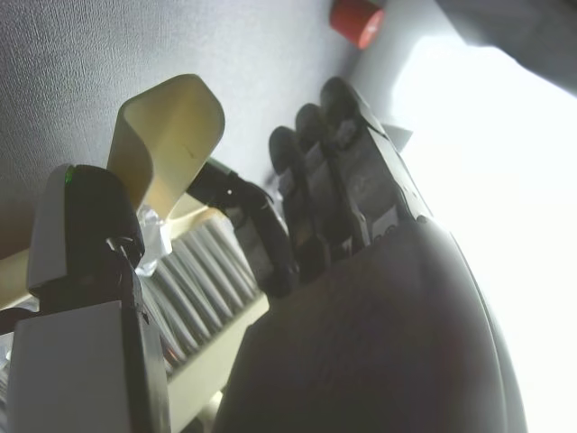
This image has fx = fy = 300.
[INFO] camera-to-pixel column 78, row 45 distance (cm): 11.2
[INFO] depth at pixel column 392, row 21 (cm): 27.3
[INFO] camera range to pixel column 543, row 18 (cm): 25.3
[INFO] distance camera to pixel column 87, row 22 (cm): 10.9
[INFO] pixel column 65, row 48 distance from lens (cm): 10.9
[INFO] range to pixel column 489, row 188 (cm): 33.3
[INFO] Distance (pixel column 87, row 22, pixel column 489, row 188) (cm): 36.5
